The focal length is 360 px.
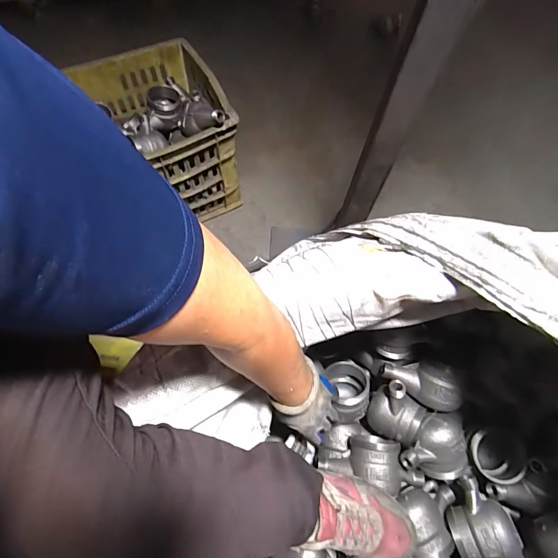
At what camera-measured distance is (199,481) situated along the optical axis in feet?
0.789

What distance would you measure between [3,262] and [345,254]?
1.155 ft

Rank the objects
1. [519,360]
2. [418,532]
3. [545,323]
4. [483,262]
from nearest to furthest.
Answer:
[545,323], [483,262], [418,532], [519,360]

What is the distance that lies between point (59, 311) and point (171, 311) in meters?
0.061

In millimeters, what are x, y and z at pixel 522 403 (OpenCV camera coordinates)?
(372, 190, 555)

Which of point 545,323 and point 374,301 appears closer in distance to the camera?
point 545,323

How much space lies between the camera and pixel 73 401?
21.7cm

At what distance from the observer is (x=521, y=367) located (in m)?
0.570

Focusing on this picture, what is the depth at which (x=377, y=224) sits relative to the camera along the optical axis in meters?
0.427

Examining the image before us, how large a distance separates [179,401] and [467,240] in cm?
34.7

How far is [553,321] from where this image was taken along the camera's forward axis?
327mm

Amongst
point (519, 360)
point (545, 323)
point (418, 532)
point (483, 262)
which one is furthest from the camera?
point (519, 360)

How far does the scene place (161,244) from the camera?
0.590ft

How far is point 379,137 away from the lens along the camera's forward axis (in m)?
0.531

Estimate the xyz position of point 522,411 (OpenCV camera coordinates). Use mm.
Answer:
(371, 201, 554)

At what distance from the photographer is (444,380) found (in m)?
0.540

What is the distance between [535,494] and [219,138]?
87.1 centimetres

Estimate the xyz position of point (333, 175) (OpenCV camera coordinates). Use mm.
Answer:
(168, -316, 1113)

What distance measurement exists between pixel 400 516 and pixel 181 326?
1.451 feet

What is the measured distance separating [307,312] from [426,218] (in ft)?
0.555

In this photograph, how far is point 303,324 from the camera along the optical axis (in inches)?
16.29

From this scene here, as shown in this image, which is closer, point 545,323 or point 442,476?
point 545,323

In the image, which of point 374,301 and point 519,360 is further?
point 519,360
